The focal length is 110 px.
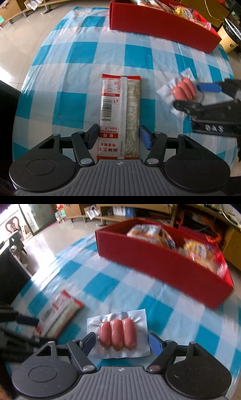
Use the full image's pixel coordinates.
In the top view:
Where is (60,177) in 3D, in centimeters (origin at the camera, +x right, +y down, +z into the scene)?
(-3.1, 3.9, 4.2)

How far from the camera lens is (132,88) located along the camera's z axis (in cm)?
17.1

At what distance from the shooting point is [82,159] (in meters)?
0.062

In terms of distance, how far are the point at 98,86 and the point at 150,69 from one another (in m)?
0.095

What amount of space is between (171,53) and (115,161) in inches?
9.17

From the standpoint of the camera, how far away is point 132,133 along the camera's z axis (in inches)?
6.07

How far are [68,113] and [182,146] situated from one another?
0.521 feet

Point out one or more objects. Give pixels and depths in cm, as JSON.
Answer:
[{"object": "blue-and-white checked tablecloth", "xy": [75, 50], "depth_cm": 19.3}]

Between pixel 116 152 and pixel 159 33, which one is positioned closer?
pixel 116 152

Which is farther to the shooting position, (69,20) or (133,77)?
(69,20)

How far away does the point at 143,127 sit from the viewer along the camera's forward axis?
147mm

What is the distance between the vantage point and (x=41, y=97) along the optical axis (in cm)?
16.6

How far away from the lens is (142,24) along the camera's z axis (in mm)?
192

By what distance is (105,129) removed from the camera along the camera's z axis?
0.503 ft

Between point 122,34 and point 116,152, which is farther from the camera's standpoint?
point 122,34

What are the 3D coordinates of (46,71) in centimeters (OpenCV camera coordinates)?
(-14.2, -5.8, 17.8)

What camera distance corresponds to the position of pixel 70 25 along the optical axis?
0.216m

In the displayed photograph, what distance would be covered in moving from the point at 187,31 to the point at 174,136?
0.729ft
